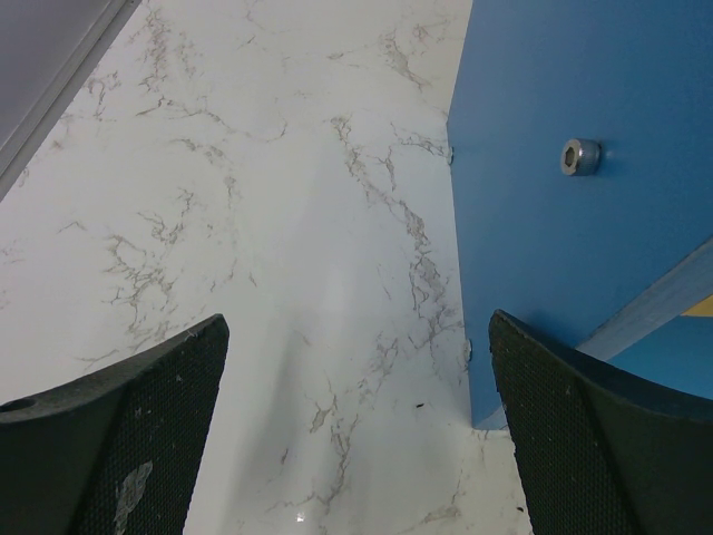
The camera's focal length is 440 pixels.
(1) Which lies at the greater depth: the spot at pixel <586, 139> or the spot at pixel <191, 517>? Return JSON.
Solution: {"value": "spot at pixel <191, 517>"}
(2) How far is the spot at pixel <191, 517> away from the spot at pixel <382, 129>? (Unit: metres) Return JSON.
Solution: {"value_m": 0.243}
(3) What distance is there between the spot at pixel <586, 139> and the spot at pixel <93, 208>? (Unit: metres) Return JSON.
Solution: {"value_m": 0.268}
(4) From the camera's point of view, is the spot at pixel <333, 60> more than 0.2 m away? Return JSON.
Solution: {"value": true}
